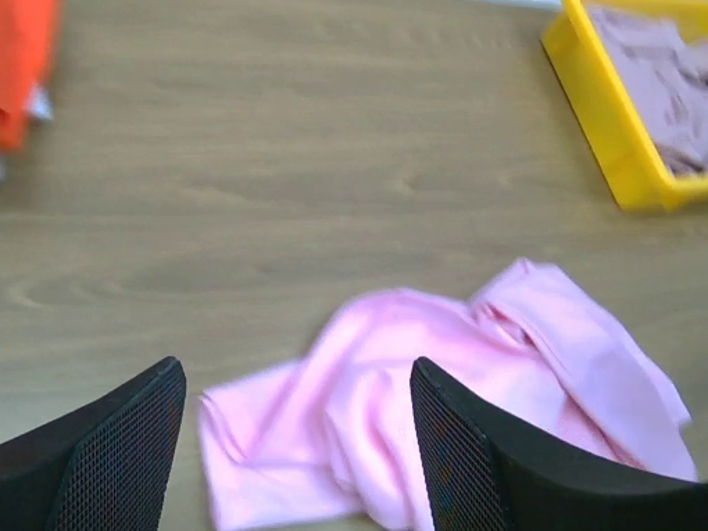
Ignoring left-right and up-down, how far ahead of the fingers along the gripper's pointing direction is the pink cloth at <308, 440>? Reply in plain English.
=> The remaining forward travel before the fingers are even with the pink cloth at <308, 440> is 76 millimeters.
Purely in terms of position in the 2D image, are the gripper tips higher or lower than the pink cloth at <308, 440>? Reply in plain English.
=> In the 2D image, the gripper tips appear higher than the pink cloth at <308, 440>.
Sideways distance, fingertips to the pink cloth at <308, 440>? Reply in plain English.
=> The lateral shift required before the jaws line up with the pink cloth at <308, 440> is 1 millimeter to the right.
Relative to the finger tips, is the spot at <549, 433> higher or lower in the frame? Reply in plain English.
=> In the frame, the spot at <549, 433> appears lower than the finger tips.
